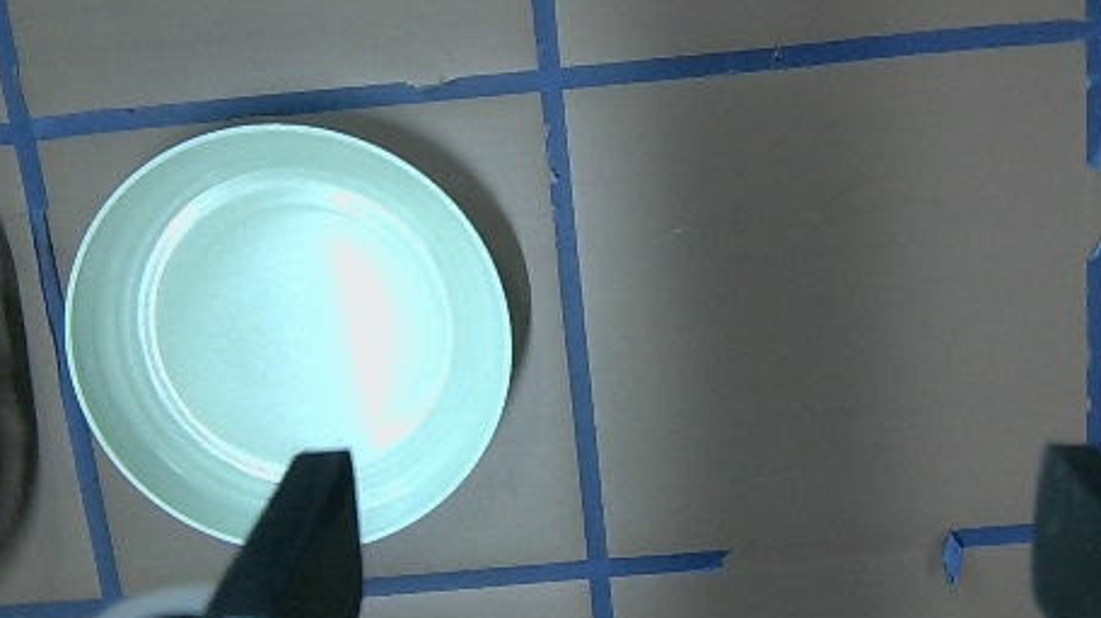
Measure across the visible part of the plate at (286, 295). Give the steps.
Actual span ≈ 19.6 cm
Opposite edges: (66, 337), (508, 329)
Apparent span = √((508 - 66)² + (337 - 329)²) = 442 px
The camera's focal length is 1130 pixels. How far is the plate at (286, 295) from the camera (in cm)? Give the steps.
Distance from the camera = focal length × actual span / apparent span = 1130 × 19.6 / 442 = 50.1 cm
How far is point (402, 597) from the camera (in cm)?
54.8
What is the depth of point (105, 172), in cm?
50.8
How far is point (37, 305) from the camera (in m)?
0.520
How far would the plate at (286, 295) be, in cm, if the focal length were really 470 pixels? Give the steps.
Distance from the camera = focal length × actual span / apparent span = 470 × 19.6 / 442 = 20.8 cm
